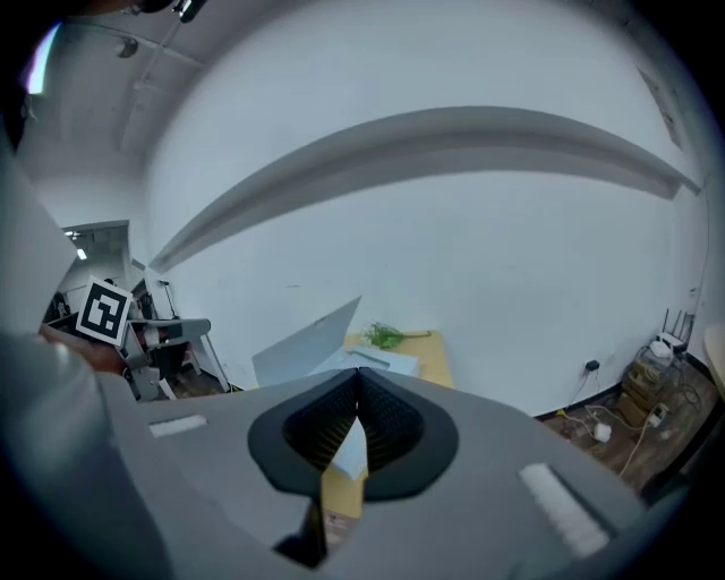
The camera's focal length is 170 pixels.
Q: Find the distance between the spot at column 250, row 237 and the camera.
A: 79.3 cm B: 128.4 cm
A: A
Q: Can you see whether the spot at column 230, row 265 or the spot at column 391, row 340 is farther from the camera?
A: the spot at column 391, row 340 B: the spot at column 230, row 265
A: B
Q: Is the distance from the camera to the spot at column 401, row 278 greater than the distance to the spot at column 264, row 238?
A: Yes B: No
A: B
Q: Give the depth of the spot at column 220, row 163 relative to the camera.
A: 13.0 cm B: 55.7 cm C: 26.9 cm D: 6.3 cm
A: B
